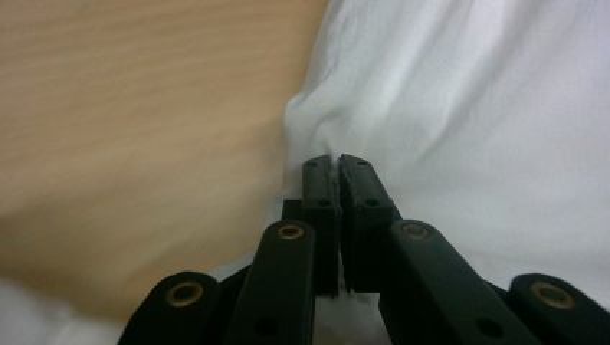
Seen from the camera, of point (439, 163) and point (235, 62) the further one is point (235, 62).
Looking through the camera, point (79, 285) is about 0.106 m away.
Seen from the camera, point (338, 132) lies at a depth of 0.120 m.
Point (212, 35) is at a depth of 0.151 m.
